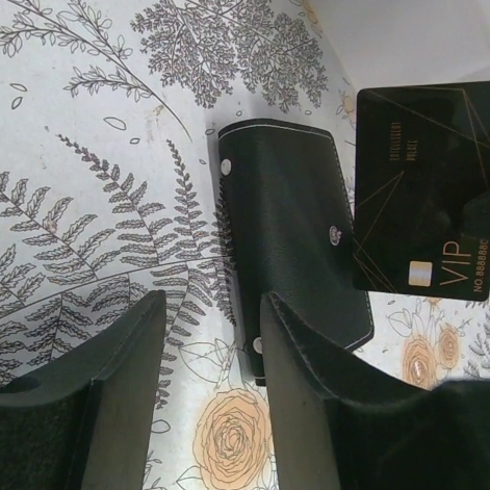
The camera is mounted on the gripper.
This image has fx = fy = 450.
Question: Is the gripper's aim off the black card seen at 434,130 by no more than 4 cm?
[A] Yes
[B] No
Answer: [B]

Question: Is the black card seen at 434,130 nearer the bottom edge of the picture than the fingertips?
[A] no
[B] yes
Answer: [A]

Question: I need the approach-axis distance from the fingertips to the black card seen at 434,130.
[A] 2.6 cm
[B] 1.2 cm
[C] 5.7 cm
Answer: [C]

